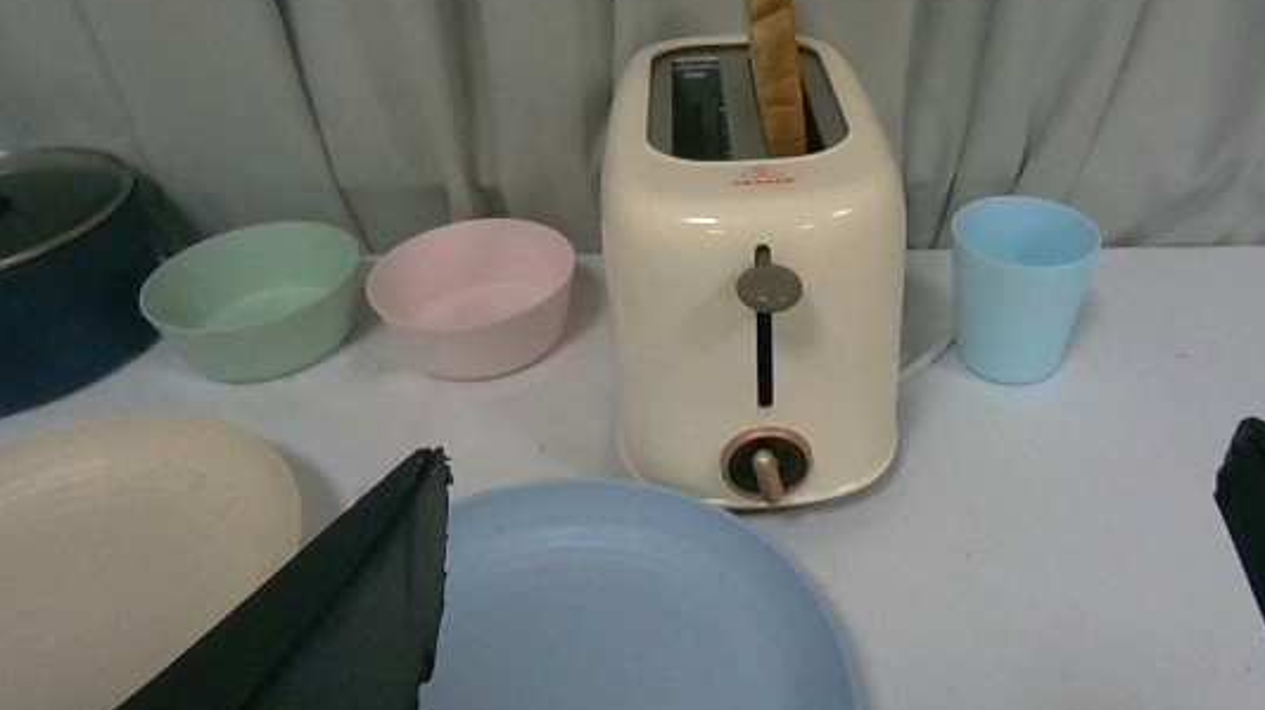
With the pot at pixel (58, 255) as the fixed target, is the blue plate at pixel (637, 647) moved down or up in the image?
Up
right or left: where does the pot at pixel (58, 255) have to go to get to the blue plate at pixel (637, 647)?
Right
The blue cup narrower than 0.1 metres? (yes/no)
Yes
